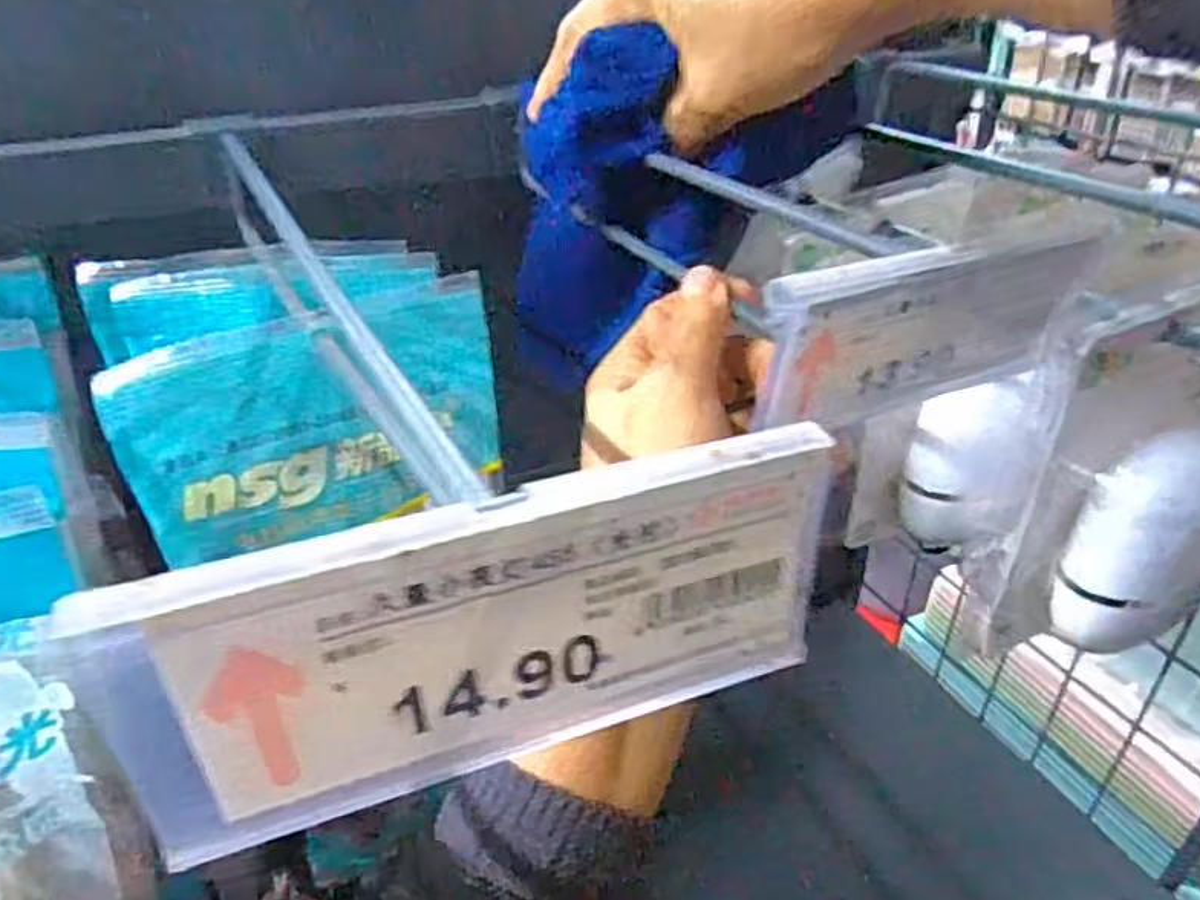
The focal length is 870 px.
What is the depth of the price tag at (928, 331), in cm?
21.3
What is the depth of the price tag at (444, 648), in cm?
12.4
